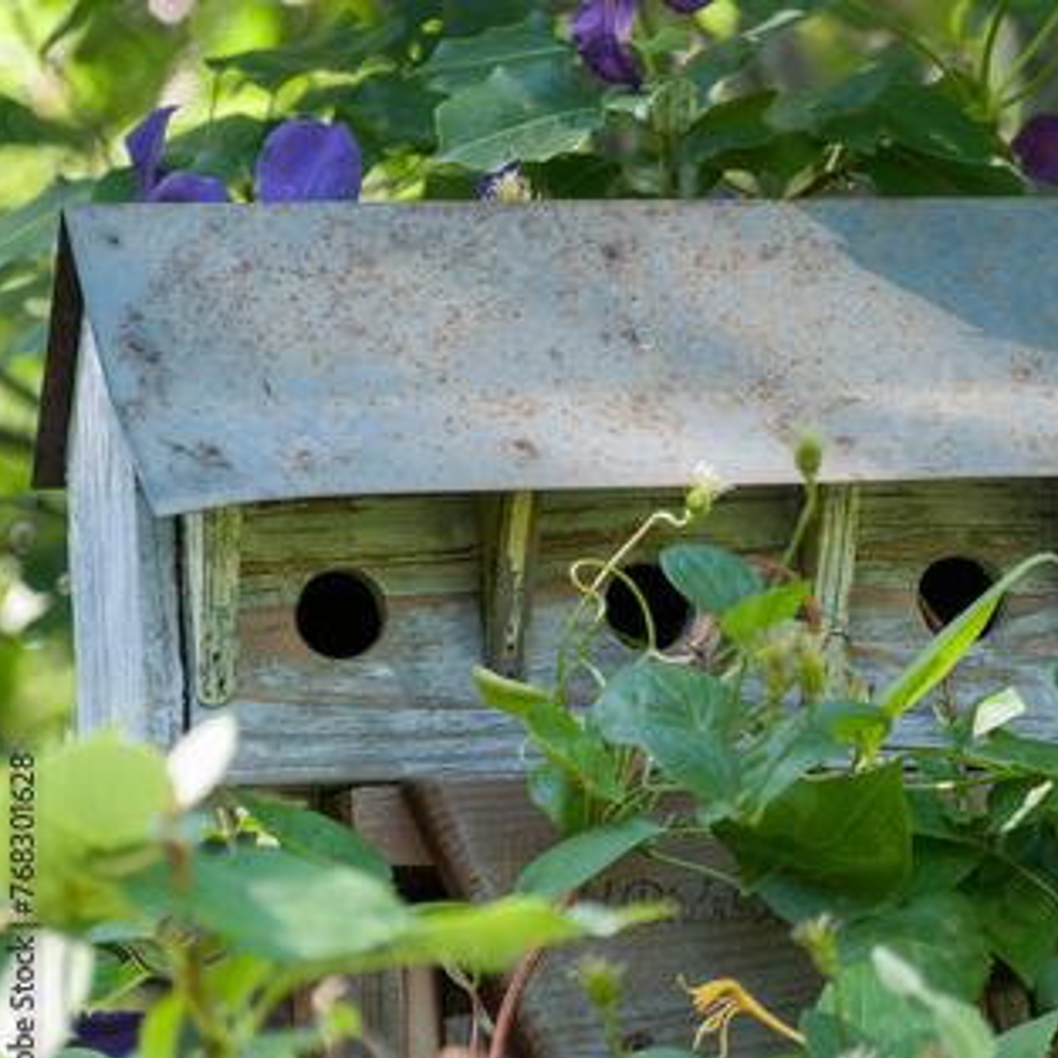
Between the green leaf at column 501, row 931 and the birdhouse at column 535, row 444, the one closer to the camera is the green leaf.
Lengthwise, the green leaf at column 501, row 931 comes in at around 0.084 m.
